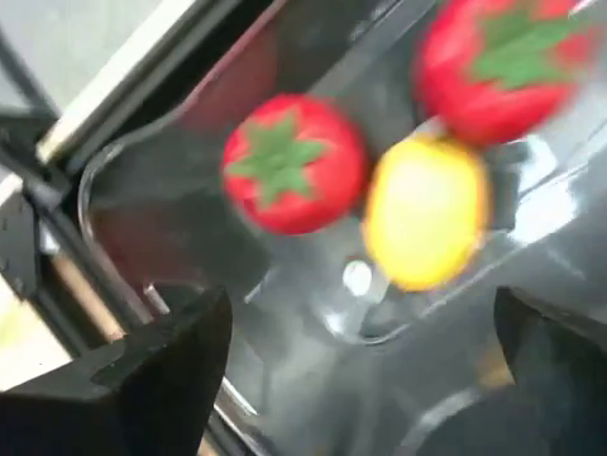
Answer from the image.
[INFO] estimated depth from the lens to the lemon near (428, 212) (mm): 182
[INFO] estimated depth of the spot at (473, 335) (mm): 242
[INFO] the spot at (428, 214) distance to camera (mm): 182
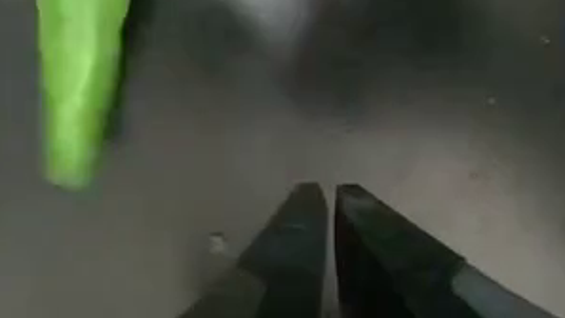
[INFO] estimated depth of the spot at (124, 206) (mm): 146
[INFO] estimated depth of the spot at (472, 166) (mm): 131
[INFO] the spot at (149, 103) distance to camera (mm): 136
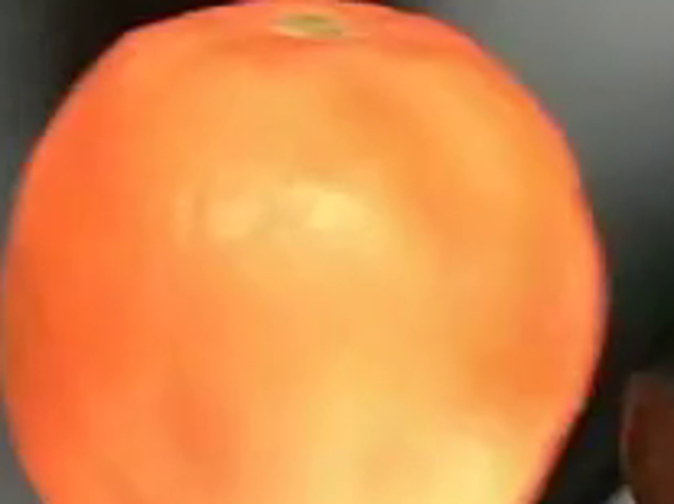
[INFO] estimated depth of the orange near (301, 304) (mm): 104
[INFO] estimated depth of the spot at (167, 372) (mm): 106
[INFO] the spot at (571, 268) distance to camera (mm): 120
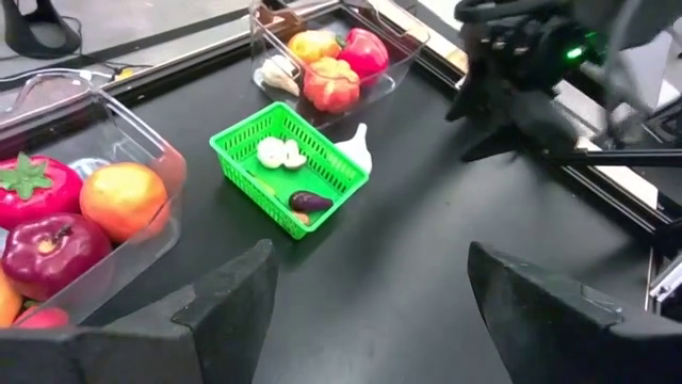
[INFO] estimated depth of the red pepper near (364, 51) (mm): 534
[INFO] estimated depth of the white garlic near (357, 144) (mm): 457
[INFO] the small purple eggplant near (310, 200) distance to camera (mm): 407
